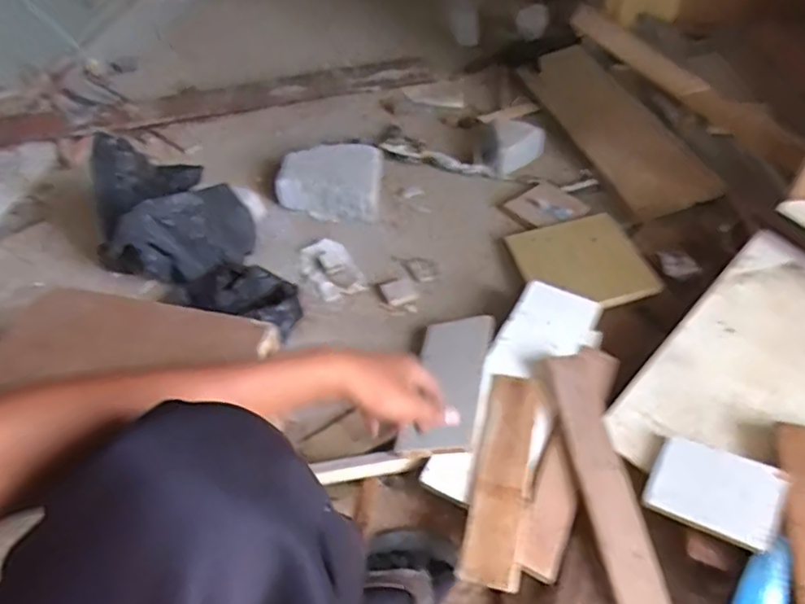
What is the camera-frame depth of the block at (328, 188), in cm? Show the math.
Opposite edges: (274, 182), (380, 182)
Real size across the view ≈ 22.0 cm
Size in pixels = 380 - 274 = 106 px
Focal length ≈ 610 px
Depth = focal length × real size / size in pixels = 610 × 22.0 / 106 = 126.6 cm
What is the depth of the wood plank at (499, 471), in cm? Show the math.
Opposite edges: (513, 377), (487, 587)
Real size across the view ≈ 27.0 cm
Size in pixels = √((513 - 487)² + (587 - 377)²) = 212 px
Depth = focal length × real size / size in pixels = 610 × 27.0 / 212 = 77.7 cm
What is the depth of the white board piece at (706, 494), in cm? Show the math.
Opposite edges: (650, 470), (781, 519)
Real size across the view ≈ 16.8 cm
Size in pixels = √((781 - 650)² + (519 - 470)²) = 140 px
Depth = focal length × real size / size in pixels = 610 × 16.8 / 140 = 73.2 cm
